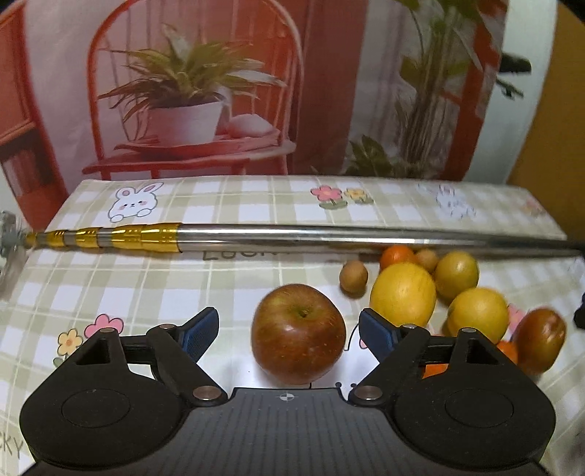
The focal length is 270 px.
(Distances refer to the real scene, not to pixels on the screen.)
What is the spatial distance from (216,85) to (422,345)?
0.502 meters

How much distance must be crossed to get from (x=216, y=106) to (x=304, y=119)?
6.87 inches

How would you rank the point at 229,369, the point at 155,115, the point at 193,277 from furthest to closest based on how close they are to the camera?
1. the point at 155,115
2. the point at 193,277
3. the point at 229,369

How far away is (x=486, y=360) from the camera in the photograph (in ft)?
0.228

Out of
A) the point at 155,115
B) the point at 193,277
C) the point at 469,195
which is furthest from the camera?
the point at 155,115

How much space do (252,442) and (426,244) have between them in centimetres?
26.8

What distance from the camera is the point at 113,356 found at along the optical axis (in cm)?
6.8

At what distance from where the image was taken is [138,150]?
1.563 feet

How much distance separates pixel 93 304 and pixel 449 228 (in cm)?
42.5

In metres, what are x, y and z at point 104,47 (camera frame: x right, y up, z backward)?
(-0.329, 0.357, -0.302)

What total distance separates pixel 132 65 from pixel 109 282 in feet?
1.291

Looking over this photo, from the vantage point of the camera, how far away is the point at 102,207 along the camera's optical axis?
313mm

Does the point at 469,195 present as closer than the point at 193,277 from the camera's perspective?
No

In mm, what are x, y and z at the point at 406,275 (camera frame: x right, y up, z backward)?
(91, -22, -194)

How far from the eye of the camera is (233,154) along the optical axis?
0.529m

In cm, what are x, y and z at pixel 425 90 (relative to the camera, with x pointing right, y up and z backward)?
(30.3, 34.1, -46.9)

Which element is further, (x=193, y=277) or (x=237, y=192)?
(x=237, y=192)

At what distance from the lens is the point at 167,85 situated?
39.7 cm

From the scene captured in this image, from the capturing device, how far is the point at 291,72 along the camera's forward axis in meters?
0.428

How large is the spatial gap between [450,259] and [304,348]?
0.177 metres

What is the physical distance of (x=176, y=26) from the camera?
320 mm

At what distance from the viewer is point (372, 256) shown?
27.4 centimetres
